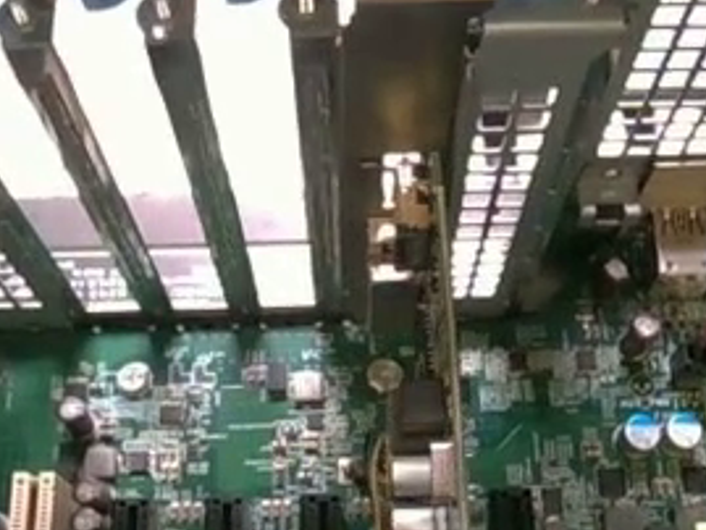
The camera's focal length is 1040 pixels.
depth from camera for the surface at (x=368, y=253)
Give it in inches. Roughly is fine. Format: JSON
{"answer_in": 8}

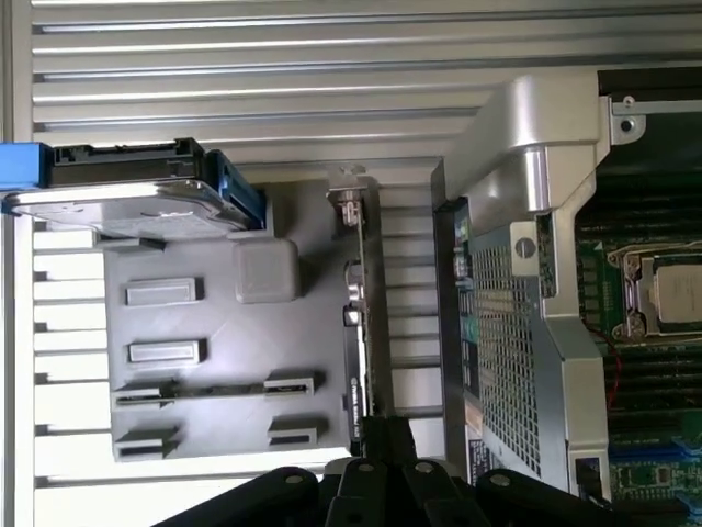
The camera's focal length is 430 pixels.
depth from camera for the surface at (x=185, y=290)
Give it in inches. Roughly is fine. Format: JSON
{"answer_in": 13}

